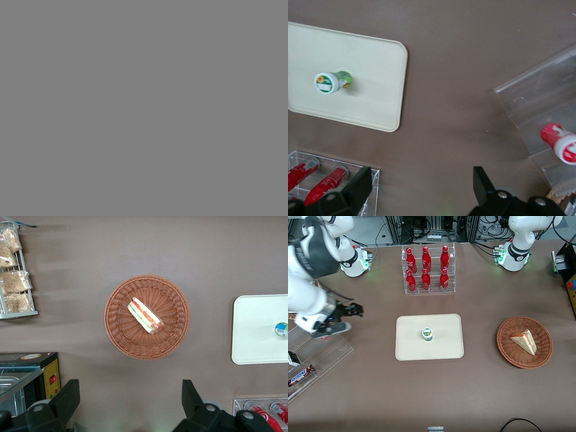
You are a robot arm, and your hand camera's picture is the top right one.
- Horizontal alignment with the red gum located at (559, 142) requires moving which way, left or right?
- Right.
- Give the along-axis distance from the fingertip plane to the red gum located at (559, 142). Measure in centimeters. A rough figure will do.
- 17 centimeters.
